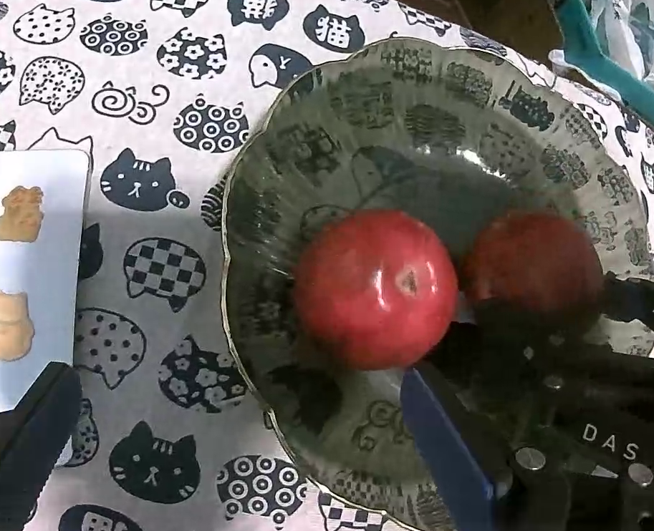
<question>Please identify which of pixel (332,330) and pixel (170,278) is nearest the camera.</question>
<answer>pixel (332,330)</answer>
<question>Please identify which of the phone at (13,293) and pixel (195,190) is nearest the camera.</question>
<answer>the phone at (13,293)</answer>
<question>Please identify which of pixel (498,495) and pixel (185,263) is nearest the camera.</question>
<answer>pixel (498,495)</answer>
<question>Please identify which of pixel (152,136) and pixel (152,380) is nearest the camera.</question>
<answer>pixel (152,380)</answer>
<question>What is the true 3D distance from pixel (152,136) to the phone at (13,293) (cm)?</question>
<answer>11.3 centimeters</answer>
